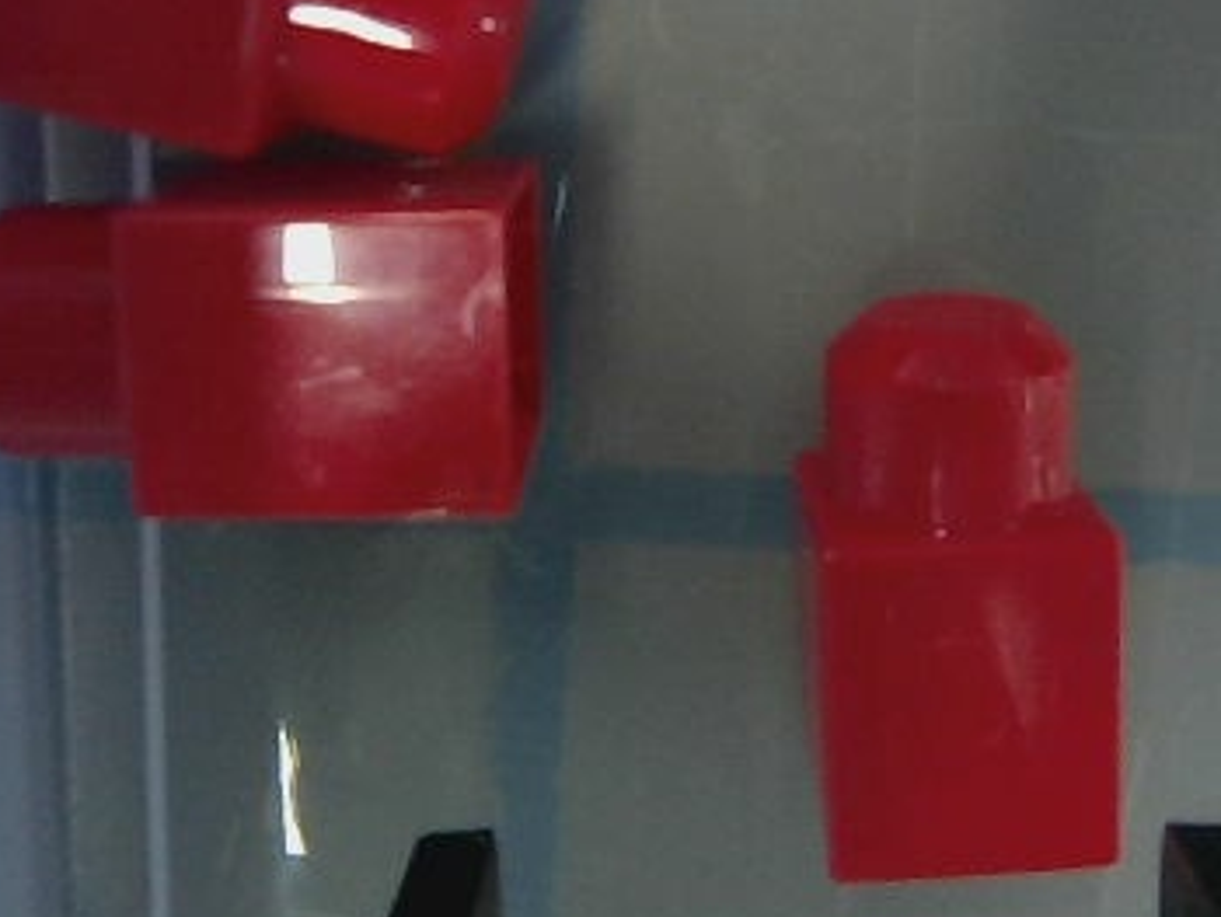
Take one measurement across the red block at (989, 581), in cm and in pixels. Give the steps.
Real size: about 3.1 cm
Opposite edges: (814, 594), (1120, 573)
Size in the image = sqrt((1120 - 814)^2 + (594 - 573)^2) = 307 px
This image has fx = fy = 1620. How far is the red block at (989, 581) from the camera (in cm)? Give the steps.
Distance = focal length * real size / size in the image = 1620 * 3.1 / 307 = 16.4 cm
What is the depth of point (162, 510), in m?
0.156
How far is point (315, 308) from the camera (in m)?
0.152
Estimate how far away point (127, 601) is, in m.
0.198
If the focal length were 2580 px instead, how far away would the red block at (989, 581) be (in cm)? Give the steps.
Distance = focal length * real size / size in the image = 2580 * 3.1 / 307 = 26.1 cm
